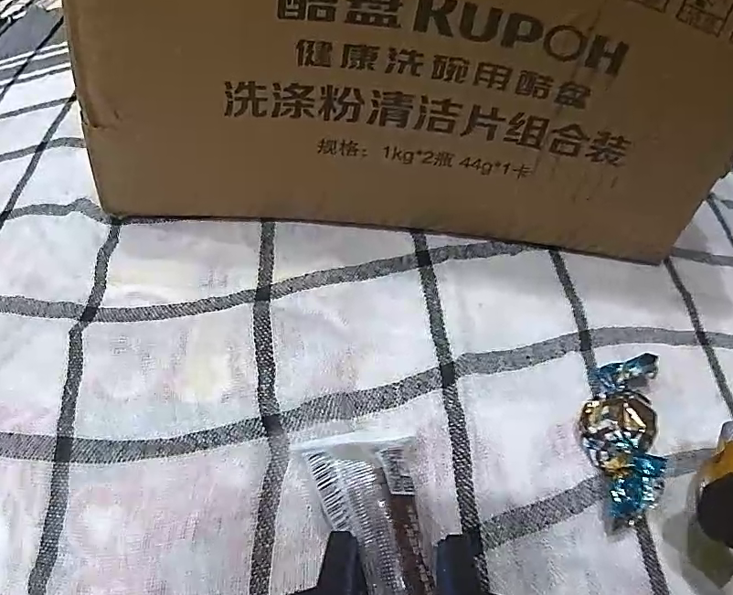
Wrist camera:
- Give the 3D distance separating the tall brown KUPOH cardboard box near <432, 53> and point <380, 169>. I need it in cm.
- Close to 4.8cm.
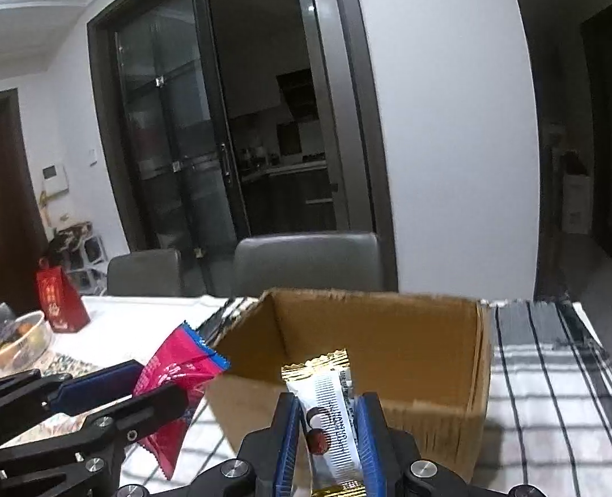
- Give the 3D distance separating point <155, 47> and the box near <379, 348>. I need it in cm.
- Close to 197.7cm.
